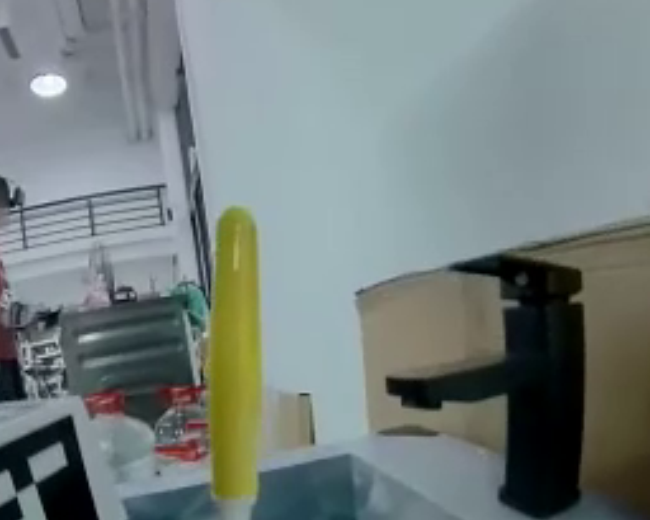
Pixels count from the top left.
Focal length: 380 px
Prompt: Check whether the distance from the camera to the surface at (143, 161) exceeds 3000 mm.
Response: Yes

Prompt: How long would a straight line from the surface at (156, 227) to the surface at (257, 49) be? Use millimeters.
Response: 5508

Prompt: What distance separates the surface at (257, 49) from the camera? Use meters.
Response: 1.169

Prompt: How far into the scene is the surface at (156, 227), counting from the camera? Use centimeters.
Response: 607.3

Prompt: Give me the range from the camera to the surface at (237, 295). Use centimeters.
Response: 11.0

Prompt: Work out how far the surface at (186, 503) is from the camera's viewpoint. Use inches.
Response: 12.9

